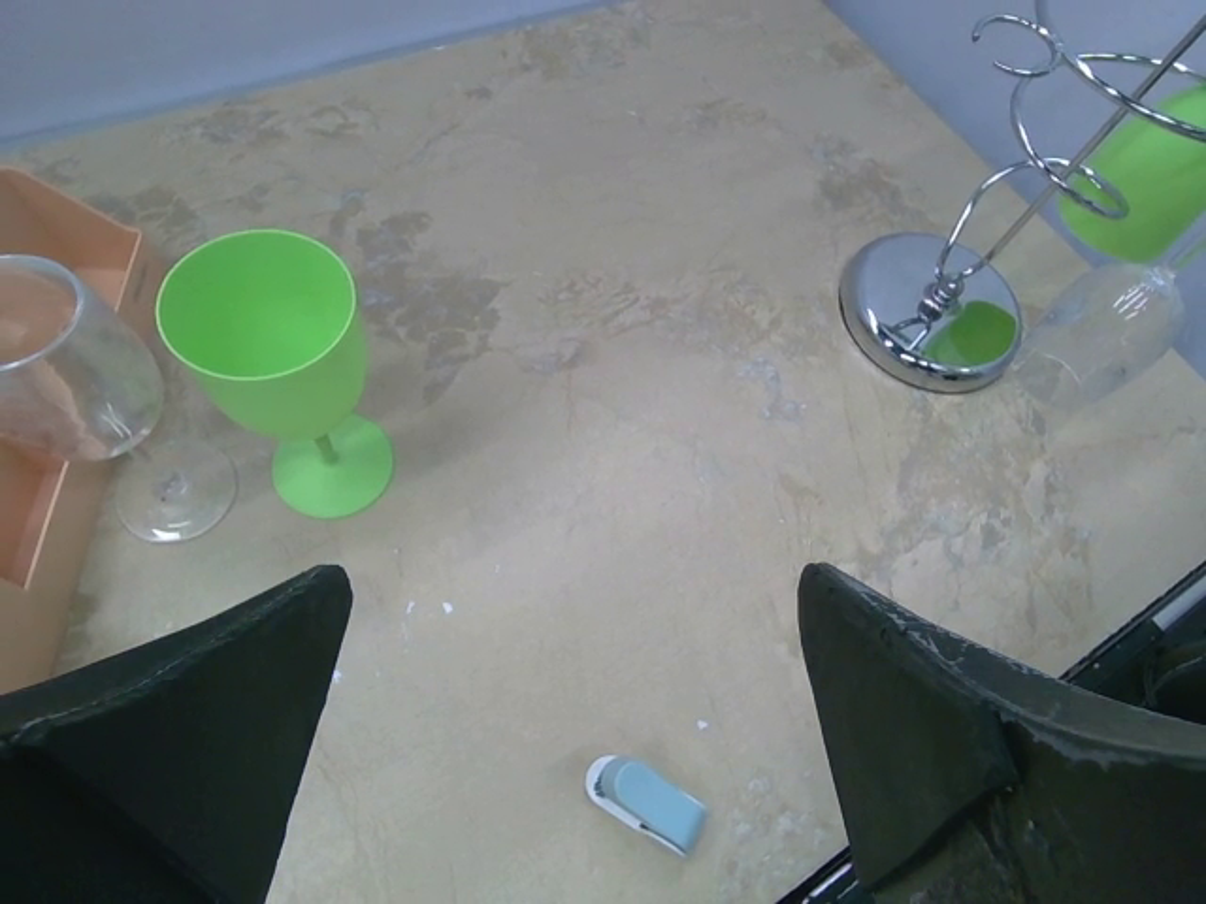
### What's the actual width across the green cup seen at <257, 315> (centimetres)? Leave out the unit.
7.5

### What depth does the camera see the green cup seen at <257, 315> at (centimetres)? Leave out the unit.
36.7

